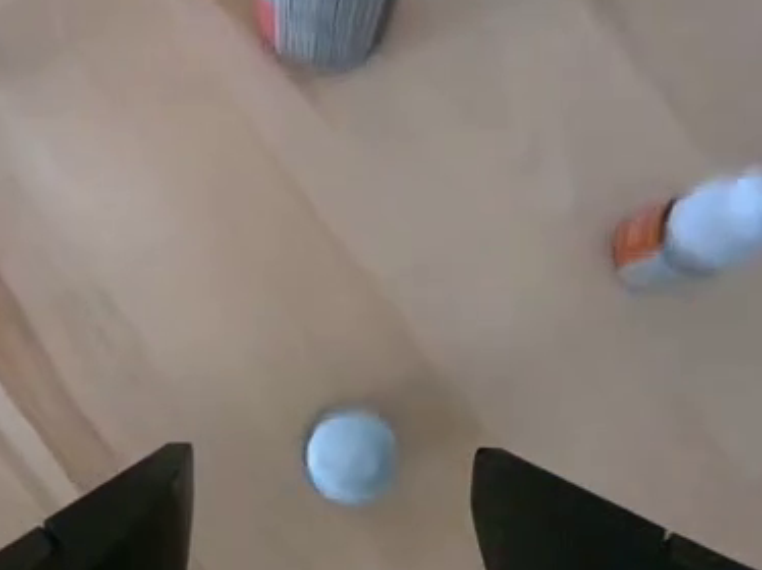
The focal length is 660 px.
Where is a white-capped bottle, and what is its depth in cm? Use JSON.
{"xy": [699, 235], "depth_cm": 13.2}
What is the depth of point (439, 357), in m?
0.170
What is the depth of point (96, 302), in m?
0.170
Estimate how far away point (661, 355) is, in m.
0.169
